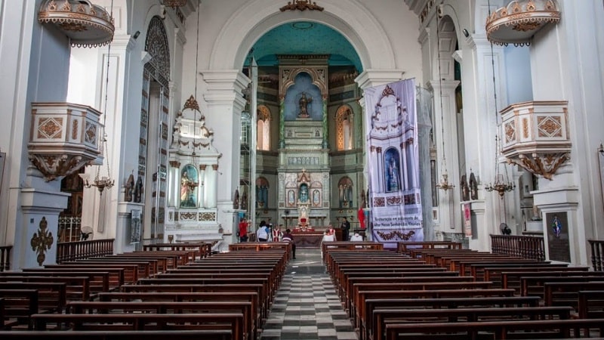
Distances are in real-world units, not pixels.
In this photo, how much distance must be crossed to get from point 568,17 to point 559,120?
1668 millimetres

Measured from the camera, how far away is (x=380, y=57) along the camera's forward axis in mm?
15969

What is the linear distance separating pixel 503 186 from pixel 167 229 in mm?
9401

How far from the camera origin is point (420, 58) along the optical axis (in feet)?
52.0

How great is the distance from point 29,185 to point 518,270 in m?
6.68

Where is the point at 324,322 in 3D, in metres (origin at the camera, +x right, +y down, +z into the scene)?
(0.24, 1.63, 4.86)

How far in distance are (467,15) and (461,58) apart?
3.40 ft

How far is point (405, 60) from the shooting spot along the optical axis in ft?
52.3

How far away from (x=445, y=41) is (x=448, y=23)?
1.86 ft

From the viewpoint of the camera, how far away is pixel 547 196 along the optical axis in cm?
733

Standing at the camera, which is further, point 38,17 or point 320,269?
point 320,269

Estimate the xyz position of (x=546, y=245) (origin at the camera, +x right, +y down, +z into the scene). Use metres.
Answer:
(4.07, 1.26, 7.51)

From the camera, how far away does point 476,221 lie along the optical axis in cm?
1049

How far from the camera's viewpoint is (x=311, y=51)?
23.6 meters

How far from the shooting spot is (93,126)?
7.19 m

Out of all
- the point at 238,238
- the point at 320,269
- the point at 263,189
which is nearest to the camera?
the point at 320,269

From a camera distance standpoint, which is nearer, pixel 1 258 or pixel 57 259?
pixel 1 258

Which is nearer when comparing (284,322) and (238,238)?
(284,322)

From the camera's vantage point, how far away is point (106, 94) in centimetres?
996

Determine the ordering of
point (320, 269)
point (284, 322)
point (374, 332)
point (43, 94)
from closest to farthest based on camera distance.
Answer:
1. point (374, 332)
2. point (284, 322)
3. point (43, 94)
4. point (320, 269)

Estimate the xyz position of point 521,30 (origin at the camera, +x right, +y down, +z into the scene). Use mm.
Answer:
(3750, -2382, 7738)

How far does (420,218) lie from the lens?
11297 millimetres

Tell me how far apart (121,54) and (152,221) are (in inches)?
188
